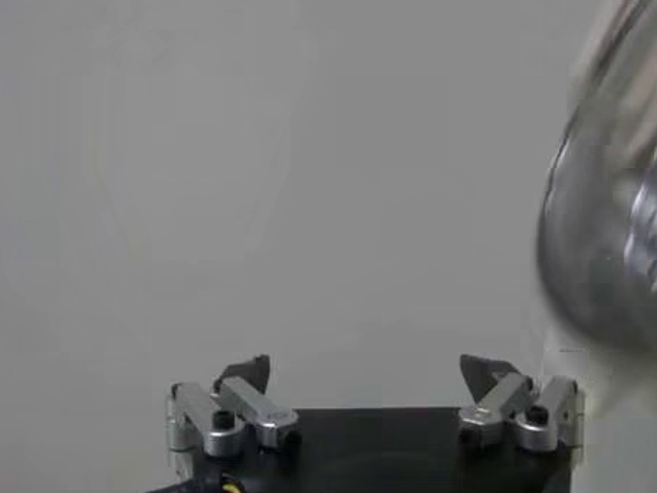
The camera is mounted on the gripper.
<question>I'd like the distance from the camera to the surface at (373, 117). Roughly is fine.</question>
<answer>Its depth is about 424 mm.</answer>
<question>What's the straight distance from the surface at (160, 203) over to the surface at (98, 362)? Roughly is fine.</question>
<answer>Roughly 164 mm.</answer>
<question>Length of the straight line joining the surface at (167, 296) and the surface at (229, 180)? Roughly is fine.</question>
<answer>The distance is about 124 mm.</answer>
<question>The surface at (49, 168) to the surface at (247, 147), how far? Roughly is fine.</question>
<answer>approx 201 mm</answer>
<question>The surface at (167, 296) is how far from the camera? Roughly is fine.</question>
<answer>Looks like 446 mm.</answer>
